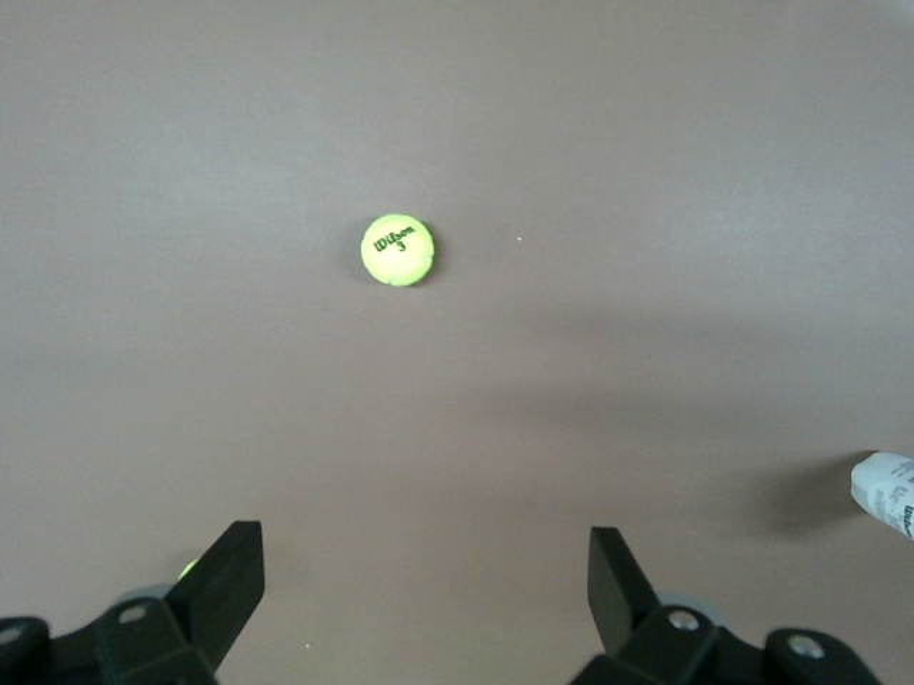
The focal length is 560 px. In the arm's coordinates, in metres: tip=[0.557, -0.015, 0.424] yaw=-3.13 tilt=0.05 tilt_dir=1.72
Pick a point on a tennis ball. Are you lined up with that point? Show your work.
Tennis ball: at (397, 246)
Where the gripper would land: (449, 351)
Error right in the picture ≈ -0.043 m
Error up in the picture ≈ 0.108 m
Picture right, in the arm's axes = (cos(yaw), sin(yaw)) = (cos(-3.13), sin(-3.13)) = (-1.000, -0.012)
Picture up, in the arm's axes = (-sin(yaw), cos(yaw)) = (0.012, -1.000)
Move = error right × picture right + error up × picture up = -0.043 × (-1.000, -0.012) + 0.108 × (0.012, -1.000) = (0.044, -0.107) m
Target = tip + move = (0.557, -0.015) + (0.044, -0.107) = (0.601, -0.122) m
Length of the move = √(0.044² + (-0.107)²) = 0.116 m
Lined up (within 0.02 m)? 0.116 ≥ 0.02, so no
